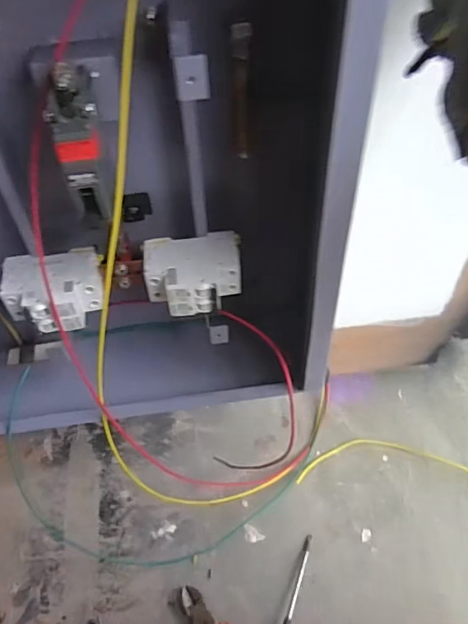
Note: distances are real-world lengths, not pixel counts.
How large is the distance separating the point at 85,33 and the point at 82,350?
12.00 inches

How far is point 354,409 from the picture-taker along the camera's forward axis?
775 millimetres

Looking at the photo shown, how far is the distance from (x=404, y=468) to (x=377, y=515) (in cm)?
7.8

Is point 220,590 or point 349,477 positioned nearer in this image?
point 220,590

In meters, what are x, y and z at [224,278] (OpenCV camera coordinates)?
(-0.008, -0.029, 0.471)

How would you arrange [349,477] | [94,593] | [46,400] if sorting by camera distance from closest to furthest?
1. [46,400]
2. [94,593]
3. [349,477]

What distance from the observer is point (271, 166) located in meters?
0.518

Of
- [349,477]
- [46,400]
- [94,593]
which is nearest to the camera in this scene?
[46,400]

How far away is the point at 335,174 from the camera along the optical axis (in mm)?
347

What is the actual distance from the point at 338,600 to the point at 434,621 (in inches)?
4.69

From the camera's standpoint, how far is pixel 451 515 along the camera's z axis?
697mm

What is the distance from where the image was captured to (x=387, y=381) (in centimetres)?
79.5

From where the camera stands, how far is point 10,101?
41.6 centimetres

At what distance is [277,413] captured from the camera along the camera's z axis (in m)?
0.764

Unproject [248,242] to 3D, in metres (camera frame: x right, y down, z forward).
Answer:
(0.016, -0.073, 0.559)

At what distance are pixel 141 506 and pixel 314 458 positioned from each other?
0.820ft

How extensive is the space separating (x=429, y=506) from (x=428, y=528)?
0.095ft

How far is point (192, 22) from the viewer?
0.397 meters

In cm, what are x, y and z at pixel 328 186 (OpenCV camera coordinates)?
(6.2, -8.2, 35.0)

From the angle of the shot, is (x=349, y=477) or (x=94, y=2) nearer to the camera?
(x=94, y=2)

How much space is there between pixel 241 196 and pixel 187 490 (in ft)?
1.315

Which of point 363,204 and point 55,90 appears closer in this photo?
point 55,90

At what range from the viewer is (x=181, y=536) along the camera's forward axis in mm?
674
